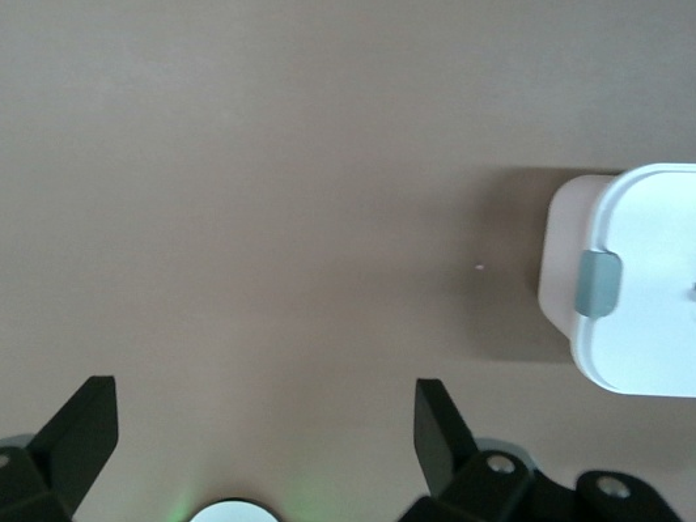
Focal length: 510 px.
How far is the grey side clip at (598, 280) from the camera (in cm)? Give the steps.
Real size ≈ 6.7 cm
Edge pixels: (594, 318), (602, 251)
Size in pixels = √((602 - 594)² + (318 - 251)²) = 67 px
Distance = focal length · real size / size in pixels = 510 · 6.7 / 67 = 51.0 cm
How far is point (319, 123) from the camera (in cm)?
61.4
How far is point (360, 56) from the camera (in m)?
0.602
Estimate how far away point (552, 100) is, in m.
0.614
